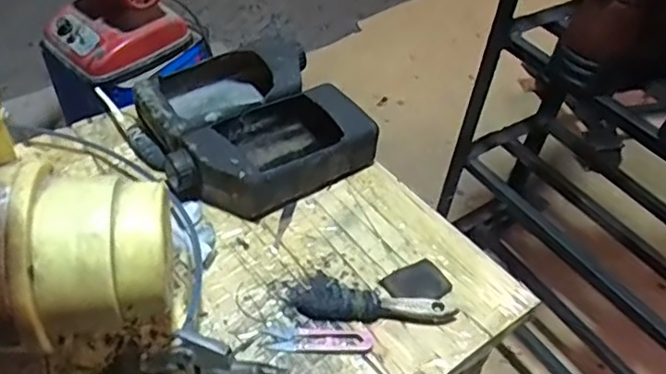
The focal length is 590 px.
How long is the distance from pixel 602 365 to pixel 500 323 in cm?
64.4

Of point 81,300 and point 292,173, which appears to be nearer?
point 81,300

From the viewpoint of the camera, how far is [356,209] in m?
0.665

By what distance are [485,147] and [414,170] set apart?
1.811 ft

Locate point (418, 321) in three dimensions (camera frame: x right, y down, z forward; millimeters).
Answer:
(81, 127, 557)

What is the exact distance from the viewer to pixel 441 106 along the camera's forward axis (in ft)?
5.581

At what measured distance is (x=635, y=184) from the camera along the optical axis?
100.7 cm

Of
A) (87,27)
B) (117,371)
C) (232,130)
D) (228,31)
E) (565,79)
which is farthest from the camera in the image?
(228,31)

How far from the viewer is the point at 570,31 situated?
0.858m

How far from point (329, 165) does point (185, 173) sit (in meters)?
0.155

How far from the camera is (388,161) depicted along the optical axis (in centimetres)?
160.4

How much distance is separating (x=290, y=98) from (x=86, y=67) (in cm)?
50.1

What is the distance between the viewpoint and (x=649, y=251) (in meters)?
0.901

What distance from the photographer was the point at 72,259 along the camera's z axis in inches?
13.67

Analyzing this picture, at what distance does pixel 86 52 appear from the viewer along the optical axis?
101.8 cm

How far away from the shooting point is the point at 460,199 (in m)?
1.480

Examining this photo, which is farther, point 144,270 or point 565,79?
point 565,79

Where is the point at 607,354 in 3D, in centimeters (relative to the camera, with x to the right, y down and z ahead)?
(48.7, 29.7, 104.7)

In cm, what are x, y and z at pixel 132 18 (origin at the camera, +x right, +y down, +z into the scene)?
(-34.6, -29.2, 101.8)

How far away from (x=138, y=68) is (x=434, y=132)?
33.38 inches

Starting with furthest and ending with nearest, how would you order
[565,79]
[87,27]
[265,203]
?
[87,27], [565,79], [265,203]

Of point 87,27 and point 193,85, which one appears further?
point 87,27

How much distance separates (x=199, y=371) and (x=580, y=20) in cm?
68.2
